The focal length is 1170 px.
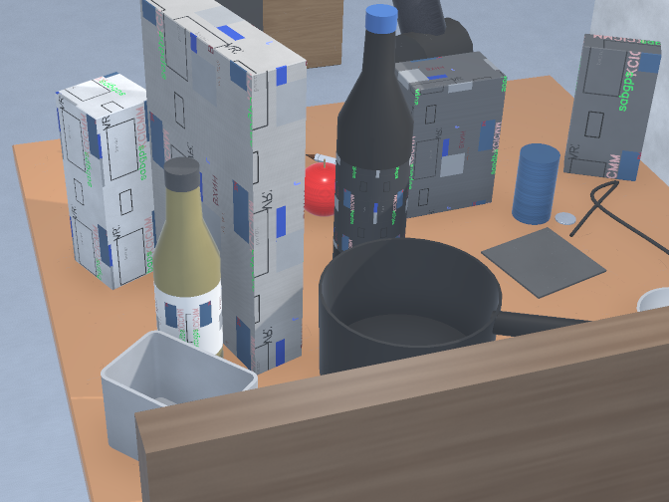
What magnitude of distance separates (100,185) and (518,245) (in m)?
0.468

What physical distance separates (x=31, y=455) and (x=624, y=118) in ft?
3.653

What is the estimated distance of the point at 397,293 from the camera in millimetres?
1181

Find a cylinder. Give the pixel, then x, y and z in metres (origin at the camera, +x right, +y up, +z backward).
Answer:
(536, 183), at (0.228, 0.076, -1.316)

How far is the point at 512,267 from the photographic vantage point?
1.273m

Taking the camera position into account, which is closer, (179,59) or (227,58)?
(227,58)

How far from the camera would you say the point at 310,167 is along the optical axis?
1.330 m

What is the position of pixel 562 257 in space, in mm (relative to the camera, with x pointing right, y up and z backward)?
(253, -7, -1291)

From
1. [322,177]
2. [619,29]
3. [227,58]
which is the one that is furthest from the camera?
[619,29]

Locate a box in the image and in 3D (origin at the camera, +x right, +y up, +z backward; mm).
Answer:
(109,177), at (-222, 72, -1149)

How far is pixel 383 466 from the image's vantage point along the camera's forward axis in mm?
416

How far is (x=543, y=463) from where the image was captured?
44.4 cm

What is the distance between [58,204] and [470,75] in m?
0.495

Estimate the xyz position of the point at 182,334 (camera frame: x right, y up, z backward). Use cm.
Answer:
(-13.6, -7.5, -104.9)

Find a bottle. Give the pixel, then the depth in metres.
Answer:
(373, 143), 1.129 metres

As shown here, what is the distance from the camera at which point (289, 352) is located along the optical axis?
112.8 cm

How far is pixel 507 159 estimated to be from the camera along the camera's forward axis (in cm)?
146.9

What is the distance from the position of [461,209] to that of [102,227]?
16.86 inches

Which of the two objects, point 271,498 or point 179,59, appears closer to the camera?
point 271,498

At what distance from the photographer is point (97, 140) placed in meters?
1.120
